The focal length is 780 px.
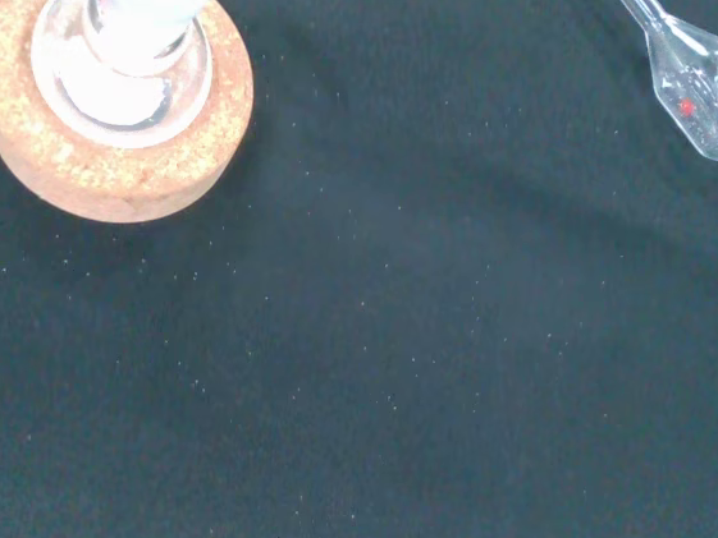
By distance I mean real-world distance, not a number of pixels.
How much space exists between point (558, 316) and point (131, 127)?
17.5 cm

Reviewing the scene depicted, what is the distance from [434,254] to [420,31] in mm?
91

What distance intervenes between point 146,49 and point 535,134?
16.8 centimetres

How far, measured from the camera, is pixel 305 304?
0.270m

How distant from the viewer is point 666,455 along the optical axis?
1.026 feet

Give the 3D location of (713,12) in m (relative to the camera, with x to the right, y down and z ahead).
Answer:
(0.170, -0.123, 0.379)

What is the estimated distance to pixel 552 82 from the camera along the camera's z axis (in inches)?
13.08

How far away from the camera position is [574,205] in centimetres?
32.3

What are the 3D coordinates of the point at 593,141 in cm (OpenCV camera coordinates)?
(9.9, -5.4, 33.4)

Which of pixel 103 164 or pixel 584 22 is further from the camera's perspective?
pixel 584 22

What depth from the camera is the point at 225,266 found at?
0.262 meters

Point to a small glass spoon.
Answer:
(700,82)

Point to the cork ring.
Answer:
(193, 152)

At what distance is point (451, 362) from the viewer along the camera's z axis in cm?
28.6

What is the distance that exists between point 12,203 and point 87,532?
0.333 ft

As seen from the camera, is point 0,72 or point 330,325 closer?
point 0,72

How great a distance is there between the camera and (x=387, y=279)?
284 millimetres

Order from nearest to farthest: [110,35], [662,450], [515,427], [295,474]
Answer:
1. [110,35]
2. [295,474]
3. [515,427]
4. [662,450]

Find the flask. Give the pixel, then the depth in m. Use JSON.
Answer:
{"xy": [128, 51], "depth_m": 0.220}

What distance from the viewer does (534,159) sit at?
1.050 ft
